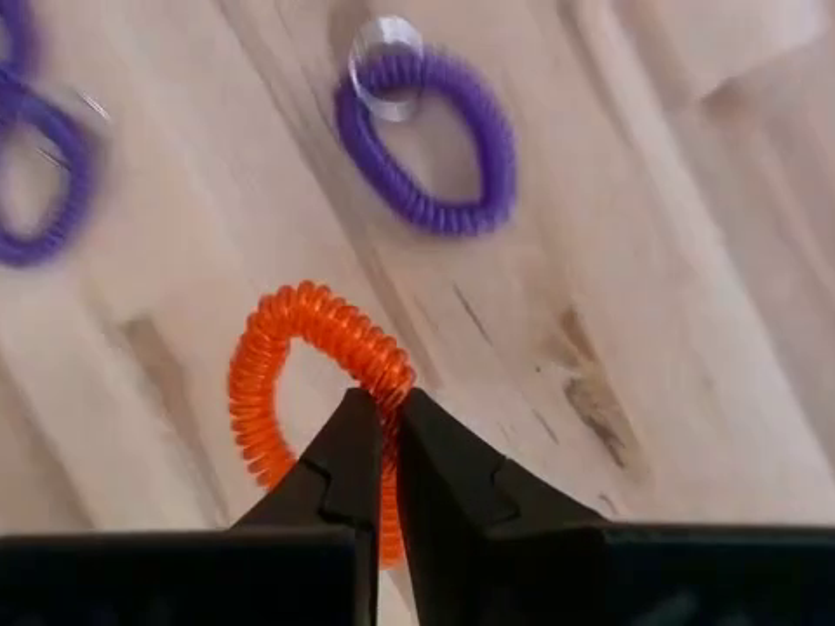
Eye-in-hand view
Input: On the screen, which way vertically is the orange coil at (305, 313) from the purple spring keychain at (421, 70)? Up or down?
Output: Down
Input: Robot gripper fingers open to 30 mm: is the purple spring keychain at (421, 70) too wide to fit between them?
Output: Yes
